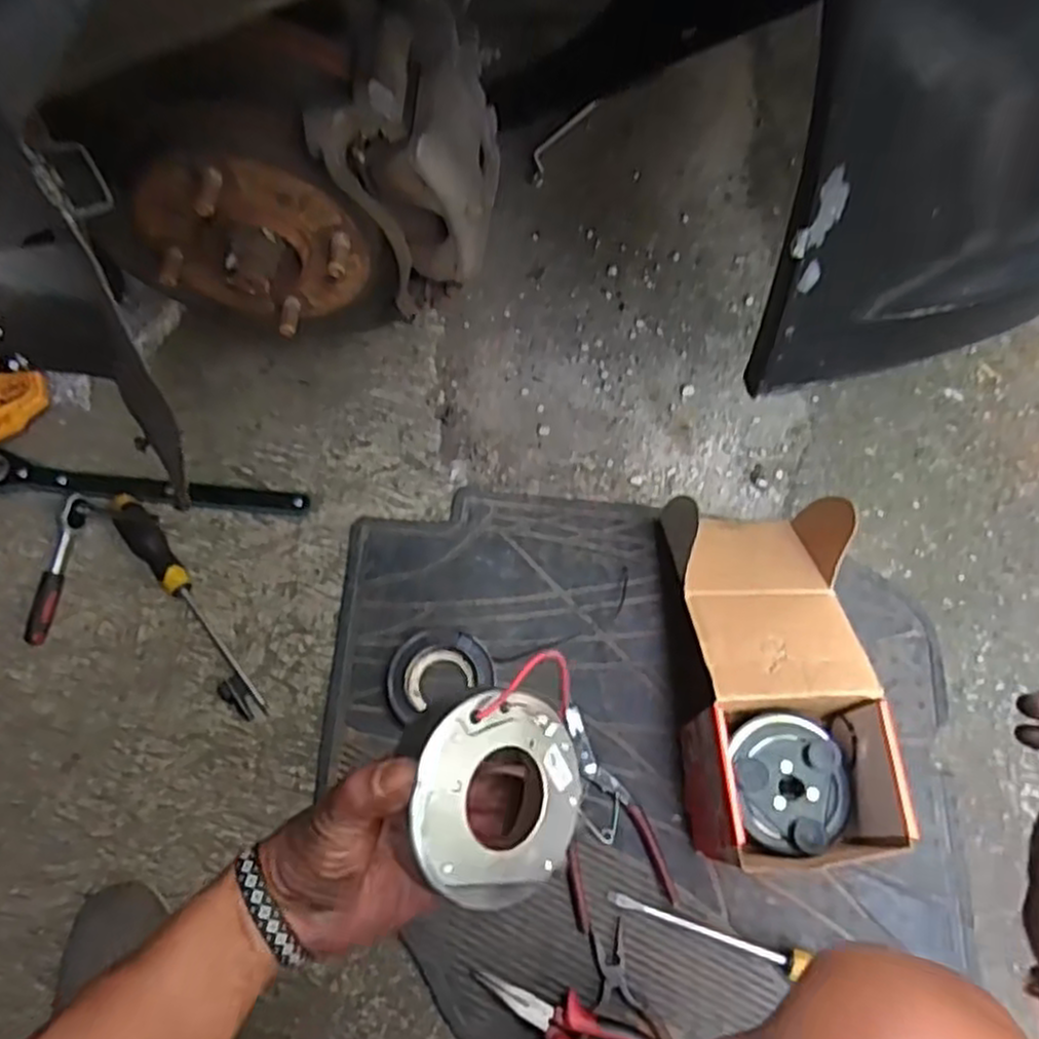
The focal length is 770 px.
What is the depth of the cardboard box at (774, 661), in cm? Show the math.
Opposite edges: (771, 520), (806, 869)
Real size across the view ≈ 30.4 cm
Size in the image = √((806 - 771)² + (869 - 520)²) = 351 px
Depth = focal length × real size / size in the image = 770 × 30.4 / 351 = 66.7 cm
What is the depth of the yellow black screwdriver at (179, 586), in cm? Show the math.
Opposite edges: (122, 495), (260, 712)
Real size across the view ≈ 24.1 cm
Size in the image = √((260 - 122)² + (712 - 495)²) = 257 px
Depth = focal length × real size / size in the image = 770 × 24.1 / 257 = 72.2 cm
